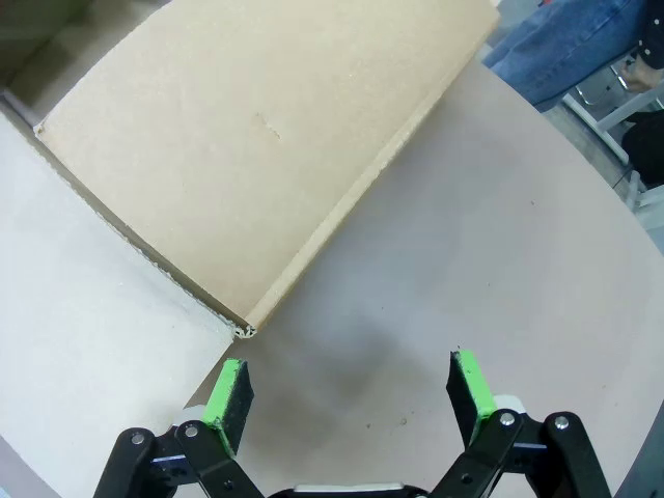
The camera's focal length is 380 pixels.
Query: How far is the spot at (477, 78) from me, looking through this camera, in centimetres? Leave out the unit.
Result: 30.0
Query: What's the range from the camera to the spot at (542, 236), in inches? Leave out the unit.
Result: 11.2
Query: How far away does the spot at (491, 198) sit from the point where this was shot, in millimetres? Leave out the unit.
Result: 283
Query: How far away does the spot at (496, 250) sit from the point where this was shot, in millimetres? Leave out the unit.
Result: 277
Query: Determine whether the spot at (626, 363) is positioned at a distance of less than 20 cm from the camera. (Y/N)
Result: N
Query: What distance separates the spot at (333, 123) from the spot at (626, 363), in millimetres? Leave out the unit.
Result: 359
